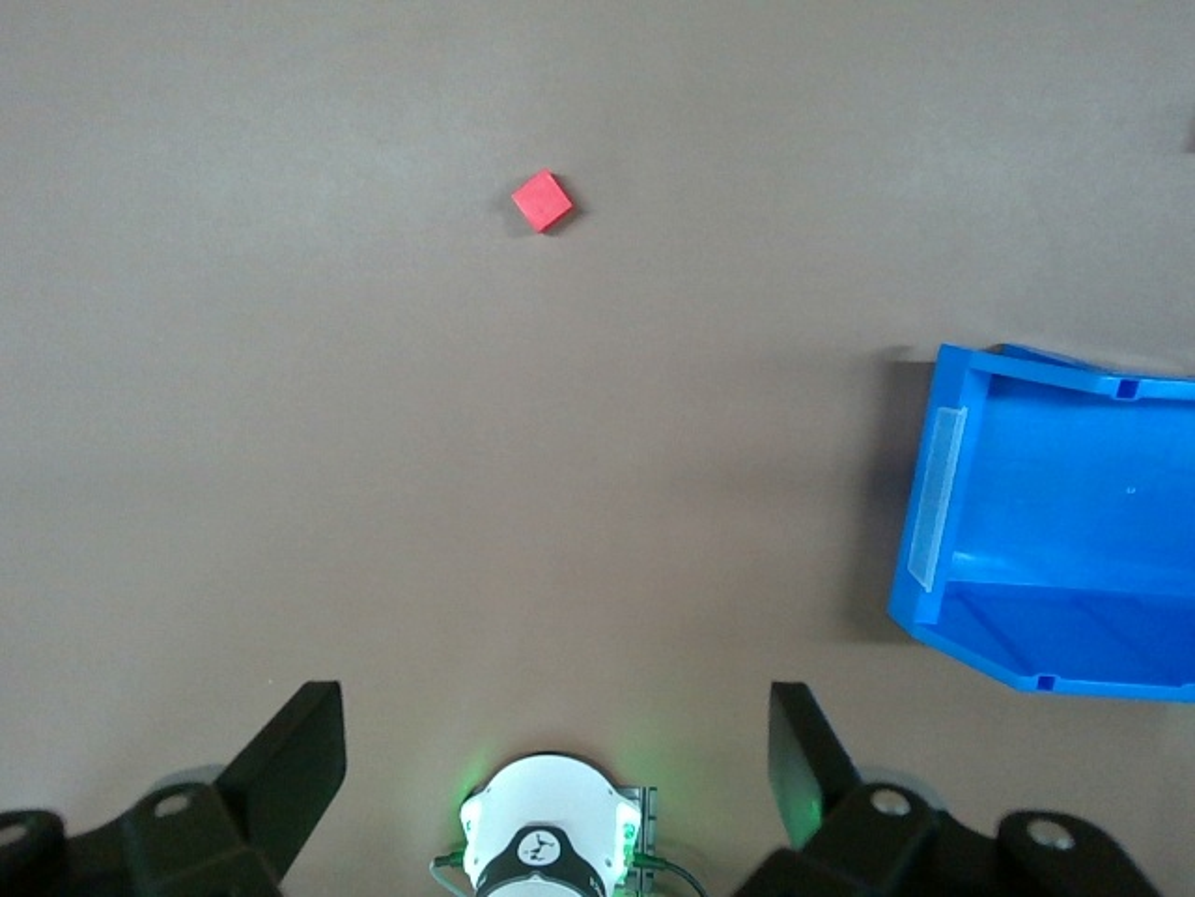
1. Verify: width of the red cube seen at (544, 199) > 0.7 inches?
Yes.
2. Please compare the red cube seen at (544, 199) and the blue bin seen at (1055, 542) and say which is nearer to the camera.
red cube
